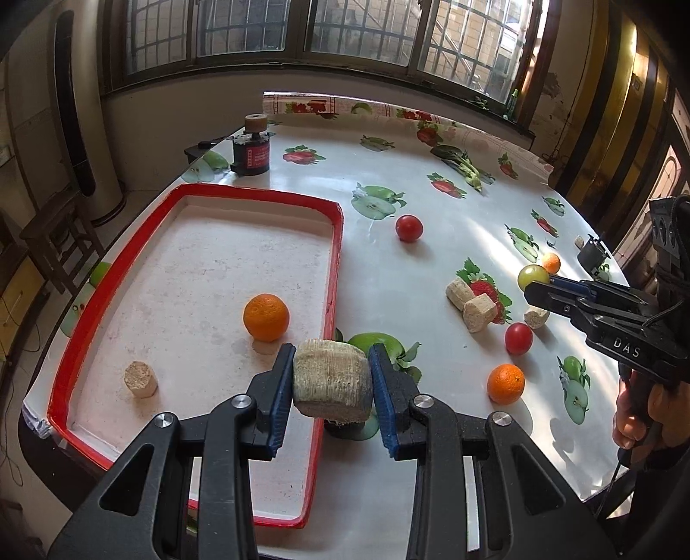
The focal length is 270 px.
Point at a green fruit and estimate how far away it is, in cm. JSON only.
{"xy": [533, 273], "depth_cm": 16.7}
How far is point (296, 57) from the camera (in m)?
1.035
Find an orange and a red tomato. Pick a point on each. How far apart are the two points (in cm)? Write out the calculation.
Orange: at (267, 315), depth ≈ 18.3 cm
Red tomato: at (408, 226), depth ≈ 29.5 cm
Gap across the image ≈ 16.1 cm
Depth gap = 29.5 − 18.3 = 11.2 cm
Distance = √(gap across the image² + depth gap²) = √(16.1² + 11.2²) = 19.6 cm
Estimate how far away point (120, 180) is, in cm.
150.2
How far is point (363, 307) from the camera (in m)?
0.239
